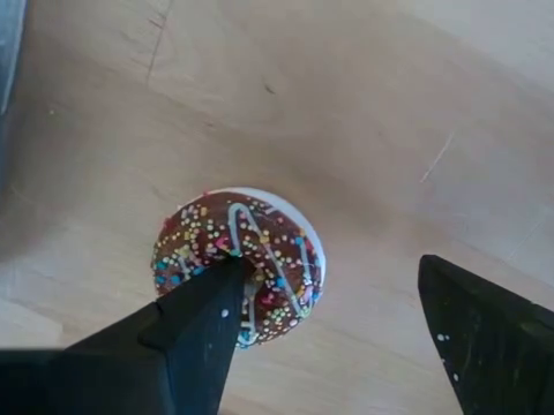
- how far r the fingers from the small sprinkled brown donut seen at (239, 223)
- 0.035 m
